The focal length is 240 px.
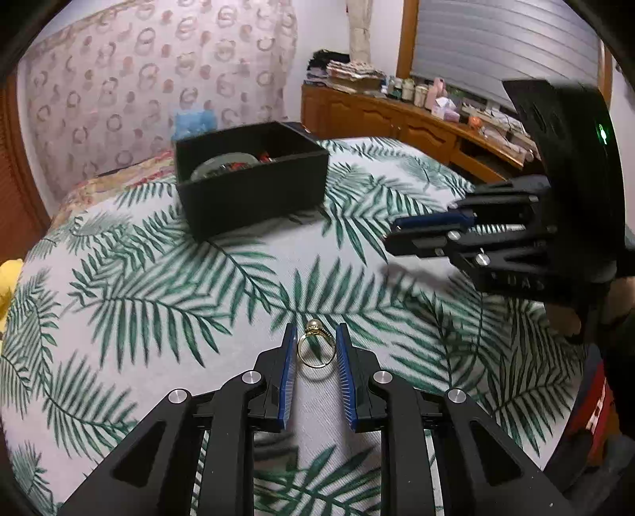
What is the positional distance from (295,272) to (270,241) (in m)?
0.039

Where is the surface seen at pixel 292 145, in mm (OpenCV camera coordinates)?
(-27, -138, 243)

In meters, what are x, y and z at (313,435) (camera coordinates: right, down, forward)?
(-0.002, 0.084, 0.104)

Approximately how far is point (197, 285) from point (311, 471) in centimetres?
14.0

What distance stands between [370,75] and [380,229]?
1.730 m

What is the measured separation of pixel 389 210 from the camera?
0.237m

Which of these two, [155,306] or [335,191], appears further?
[335,191]

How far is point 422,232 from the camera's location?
140 mm

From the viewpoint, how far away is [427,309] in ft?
0.526

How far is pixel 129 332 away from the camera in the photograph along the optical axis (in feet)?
0.418

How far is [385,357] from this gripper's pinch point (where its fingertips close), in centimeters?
4.4

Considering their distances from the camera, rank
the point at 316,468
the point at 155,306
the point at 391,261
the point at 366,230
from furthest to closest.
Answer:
the point at 366,230 > the point at 391,261 > the point at 155,306 > the point at 316,468

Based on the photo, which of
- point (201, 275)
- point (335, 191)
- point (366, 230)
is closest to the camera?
point (201, 275)

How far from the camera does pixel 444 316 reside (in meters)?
0.157

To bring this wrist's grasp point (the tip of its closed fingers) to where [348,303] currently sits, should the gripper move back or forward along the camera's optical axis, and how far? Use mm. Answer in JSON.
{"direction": "forward", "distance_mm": 30}

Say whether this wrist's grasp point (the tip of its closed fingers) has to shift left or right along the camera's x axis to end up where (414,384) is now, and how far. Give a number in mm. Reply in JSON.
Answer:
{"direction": "right", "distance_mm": 57}

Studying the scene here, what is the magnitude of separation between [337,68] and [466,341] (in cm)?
190.6

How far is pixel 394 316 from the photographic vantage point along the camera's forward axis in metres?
0.155

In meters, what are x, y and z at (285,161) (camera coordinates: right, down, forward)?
(-0.025, -0.084, 0.176)

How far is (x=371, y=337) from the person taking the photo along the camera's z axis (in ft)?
0.472

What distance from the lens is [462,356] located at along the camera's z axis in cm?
13.6

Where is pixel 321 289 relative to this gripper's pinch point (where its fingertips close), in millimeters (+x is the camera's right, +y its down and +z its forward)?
(3, -22, 36)

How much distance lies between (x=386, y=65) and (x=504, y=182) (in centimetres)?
202.7

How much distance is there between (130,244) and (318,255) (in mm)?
179

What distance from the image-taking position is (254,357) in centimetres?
13.0

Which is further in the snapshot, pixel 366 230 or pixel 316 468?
pixel 366 230

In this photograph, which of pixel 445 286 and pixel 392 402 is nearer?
pixel 392 402
